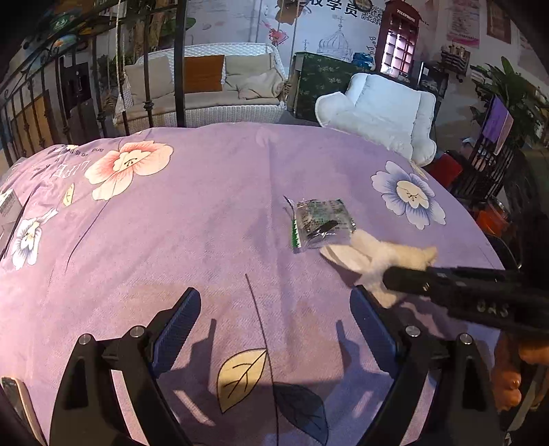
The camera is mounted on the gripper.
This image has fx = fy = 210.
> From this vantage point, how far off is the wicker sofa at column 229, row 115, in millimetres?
~1035 millimetres
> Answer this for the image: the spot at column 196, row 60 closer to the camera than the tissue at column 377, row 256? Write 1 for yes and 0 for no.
0
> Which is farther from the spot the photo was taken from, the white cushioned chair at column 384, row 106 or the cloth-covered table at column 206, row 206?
the white cushioned chair
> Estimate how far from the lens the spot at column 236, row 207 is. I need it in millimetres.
~216 millimetres
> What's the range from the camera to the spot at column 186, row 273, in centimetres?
~16.0 centimetres
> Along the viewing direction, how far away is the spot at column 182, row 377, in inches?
~4.2 inches
